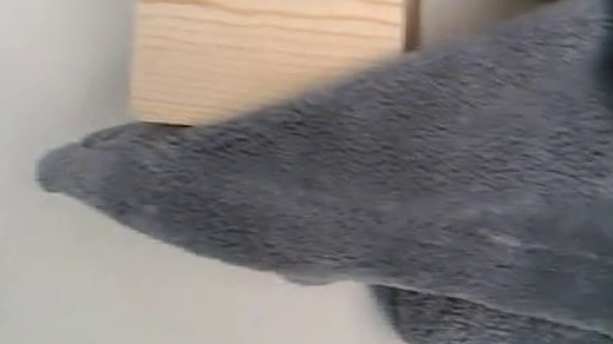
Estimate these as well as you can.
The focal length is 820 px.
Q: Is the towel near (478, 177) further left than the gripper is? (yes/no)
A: No.
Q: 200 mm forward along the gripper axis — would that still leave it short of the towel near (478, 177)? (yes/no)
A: No.
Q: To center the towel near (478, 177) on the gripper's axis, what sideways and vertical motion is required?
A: 48 mm to the right and 33 mm down.
